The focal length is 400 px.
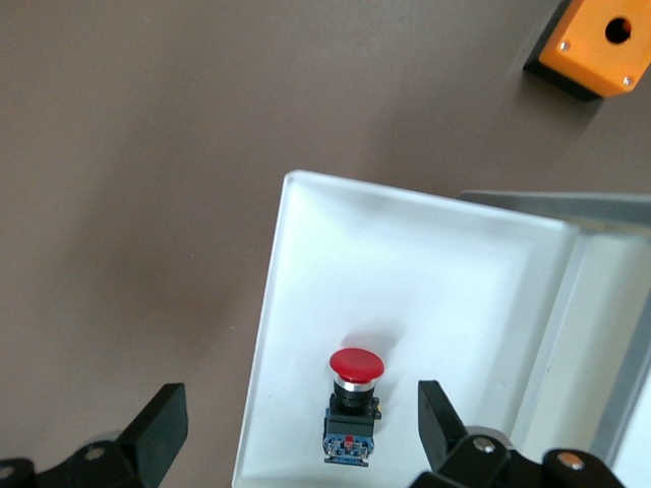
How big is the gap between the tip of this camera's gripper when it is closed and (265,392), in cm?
15.9

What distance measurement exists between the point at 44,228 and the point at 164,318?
0.556ft

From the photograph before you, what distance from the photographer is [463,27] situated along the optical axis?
39.1 centimetres

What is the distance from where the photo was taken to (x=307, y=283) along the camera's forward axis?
0.960 ft

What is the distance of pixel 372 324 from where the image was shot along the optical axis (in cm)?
29.7

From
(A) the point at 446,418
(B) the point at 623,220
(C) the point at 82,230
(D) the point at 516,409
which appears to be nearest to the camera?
(A) the point at 446,418

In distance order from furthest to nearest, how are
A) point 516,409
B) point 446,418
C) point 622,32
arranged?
point 622,32
point 516,409
point 446,418

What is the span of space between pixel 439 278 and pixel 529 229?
2.82 inches

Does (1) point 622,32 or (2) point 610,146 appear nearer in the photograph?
(1) point 622,32

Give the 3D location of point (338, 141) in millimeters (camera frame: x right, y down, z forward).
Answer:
(11, -110, 417)

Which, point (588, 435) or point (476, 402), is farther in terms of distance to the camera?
point (476, 402)

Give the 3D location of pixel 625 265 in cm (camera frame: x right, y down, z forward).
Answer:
(18.5, 1.3, 24.3)

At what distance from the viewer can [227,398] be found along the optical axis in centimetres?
47.9

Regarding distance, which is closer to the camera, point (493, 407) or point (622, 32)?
point (493, 407)

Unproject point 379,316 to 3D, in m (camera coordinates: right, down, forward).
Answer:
(0.039, 0.053, 0.296)

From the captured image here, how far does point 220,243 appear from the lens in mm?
442

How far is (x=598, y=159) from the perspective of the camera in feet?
1.342

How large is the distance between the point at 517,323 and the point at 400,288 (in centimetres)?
9.2

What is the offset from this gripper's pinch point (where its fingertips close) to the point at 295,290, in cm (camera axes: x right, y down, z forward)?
(-1.3, -2.7, 13.0)

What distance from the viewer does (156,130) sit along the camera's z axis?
16.56 inches

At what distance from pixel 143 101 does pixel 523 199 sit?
1.263 feet

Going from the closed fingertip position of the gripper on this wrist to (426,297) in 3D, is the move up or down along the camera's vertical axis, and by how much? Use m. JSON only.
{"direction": "up", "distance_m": 0.021}

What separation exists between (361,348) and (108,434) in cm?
39.6

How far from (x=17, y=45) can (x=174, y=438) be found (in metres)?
0.472

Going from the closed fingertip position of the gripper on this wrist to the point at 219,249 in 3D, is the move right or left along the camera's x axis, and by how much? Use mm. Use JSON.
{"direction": "left", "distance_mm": 111}

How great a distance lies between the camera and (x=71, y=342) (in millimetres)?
471

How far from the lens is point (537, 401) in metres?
0.291
